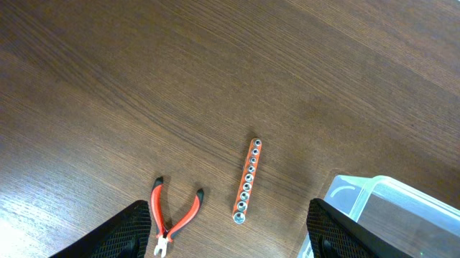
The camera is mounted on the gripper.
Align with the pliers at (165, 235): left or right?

left

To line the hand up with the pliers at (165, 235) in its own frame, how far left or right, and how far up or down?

9.0 cm to the left; 20.3 cm down

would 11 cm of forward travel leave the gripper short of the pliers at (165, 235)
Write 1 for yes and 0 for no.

1

